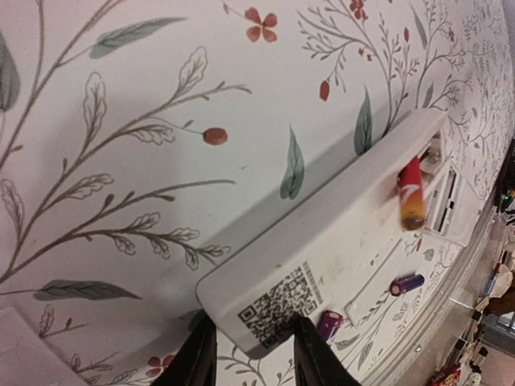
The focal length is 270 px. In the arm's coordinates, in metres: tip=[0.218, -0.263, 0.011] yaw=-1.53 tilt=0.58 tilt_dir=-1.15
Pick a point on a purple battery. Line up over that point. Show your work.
Purple battery: pixel (331, 321)
Where the gripper would land: (255, 328)
Gap right in the image ≈ 0.049 m
Gap up in the image ≈ -0.025 m (measured in the arm's xy plane; from this camera angle, the point appears above the landing spot)
Image right, in the arm's axes = (cos(yaw), sin(yaw)) = (cos(-1.53), sin(-1.53)) = (0.041, -0.999)
Image up, in the arm's axes = (-sin(yaw), cos(yaw)) = (0.999, 0.041)
Move = gap right × image right + gap up × image up = 0.049 × (0.041, -0.999) + (-0.025) × (0.999, 0.041) = (-0.023, -0.050) m
Target = tip + move = (0.218, -0.263) + (-0.023, -0.050) = (0.195, -0.313) m
Length of the move = √((-0.023)² + (-0.050)²) = 0.055 m
Lined up before moving (within 0.02 m)? 0.055 ≥ 0.02, so no
